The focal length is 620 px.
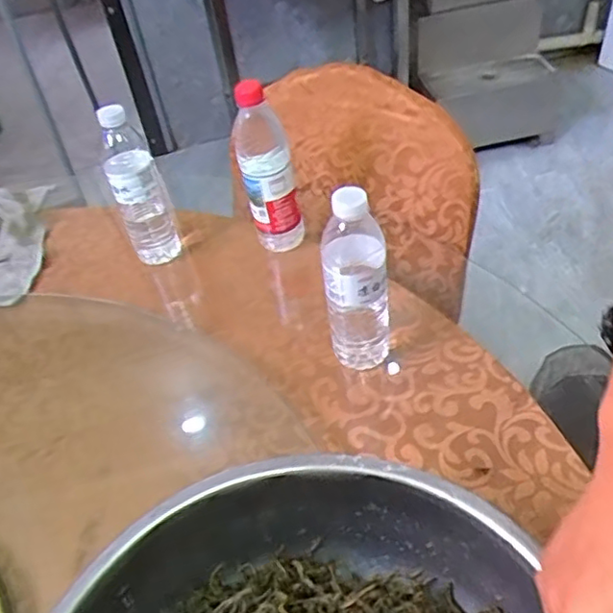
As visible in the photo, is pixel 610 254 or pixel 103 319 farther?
pixel 610 254

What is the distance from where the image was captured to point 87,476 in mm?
630

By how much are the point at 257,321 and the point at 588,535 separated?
515 millimetres

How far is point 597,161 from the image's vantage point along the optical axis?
6.419 ft

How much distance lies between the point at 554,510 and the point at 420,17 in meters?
1.67

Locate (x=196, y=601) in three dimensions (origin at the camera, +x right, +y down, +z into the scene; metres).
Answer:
(-0.081, 0.218, 0.455)

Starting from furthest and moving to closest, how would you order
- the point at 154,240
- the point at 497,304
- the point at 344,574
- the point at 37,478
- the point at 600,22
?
1. the point at 600,22
2. the point at 497,304
3. the point at 154,240
4. the point at 37,478
5. the point at 344,574

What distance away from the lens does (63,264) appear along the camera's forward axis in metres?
0.89

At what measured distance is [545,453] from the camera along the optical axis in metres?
0.59

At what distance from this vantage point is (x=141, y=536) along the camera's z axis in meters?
0.41

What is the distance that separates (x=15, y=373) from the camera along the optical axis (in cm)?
74.7

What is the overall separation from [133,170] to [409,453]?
47.8 centimetres

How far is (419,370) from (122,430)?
0.33m

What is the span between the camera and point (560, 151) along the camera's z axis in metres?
2.04

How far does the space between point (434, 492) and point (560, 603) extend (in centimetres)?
13.3

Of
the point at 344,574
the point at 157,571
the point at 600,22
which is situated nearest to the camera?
the point at 157,571

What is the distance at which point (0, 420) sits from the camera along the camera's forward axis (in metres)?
0.69

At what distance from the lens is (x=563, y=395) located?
1198 mm

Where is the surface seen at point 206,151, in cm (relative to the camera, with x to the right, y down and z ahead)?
(-42.1, -65.1, 258.5)

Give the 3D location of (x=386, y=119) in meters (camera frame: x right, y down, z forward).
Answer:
(0.104, -0.242, 0.799)

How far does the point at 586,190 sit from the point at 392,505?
177.7cm

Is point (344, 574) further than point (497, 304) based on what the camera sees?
No

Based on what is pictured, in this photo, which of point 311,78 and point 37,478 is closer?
point 37,478
